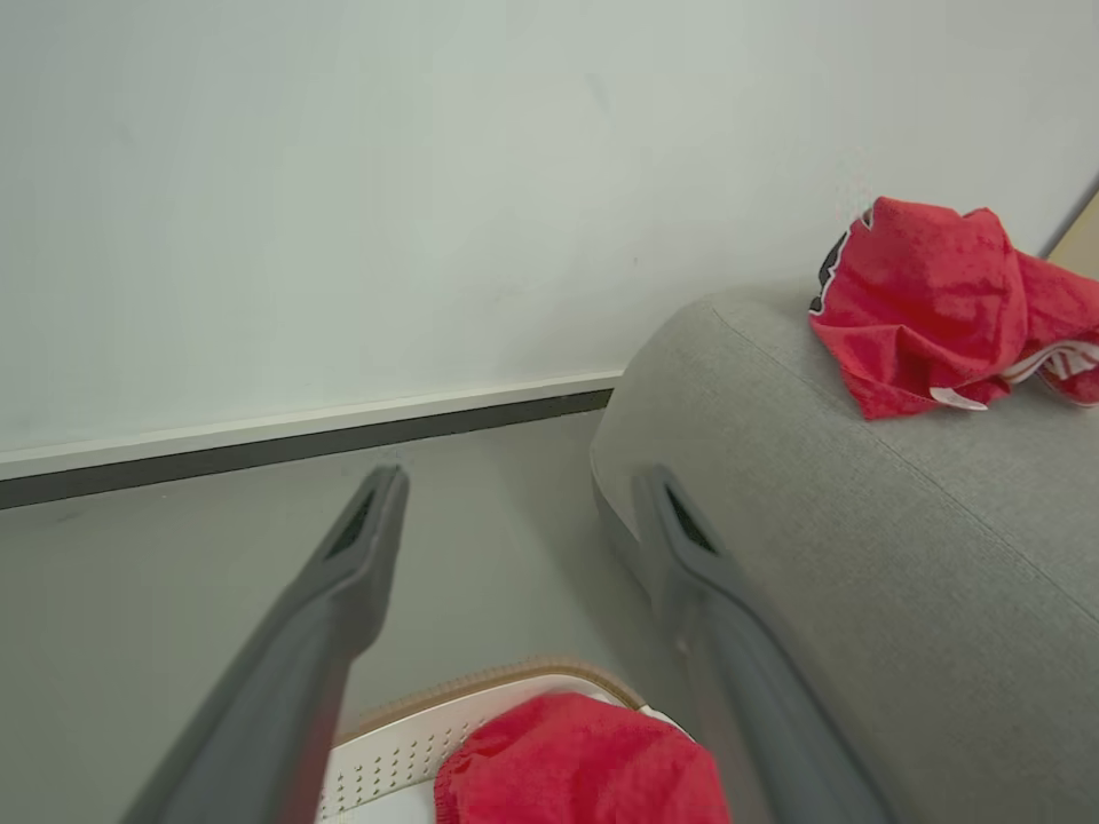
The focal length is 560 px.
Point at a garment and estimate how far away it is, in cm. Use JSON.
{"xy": [950, 316], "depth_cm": 36.7}
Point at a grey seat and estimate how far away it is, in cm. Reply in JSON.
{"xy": [987, 553], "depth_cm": 32.1}
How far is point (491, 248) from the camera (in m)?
0.631
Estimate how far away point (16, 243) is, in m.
0.425
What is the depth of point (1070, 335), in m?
0.335
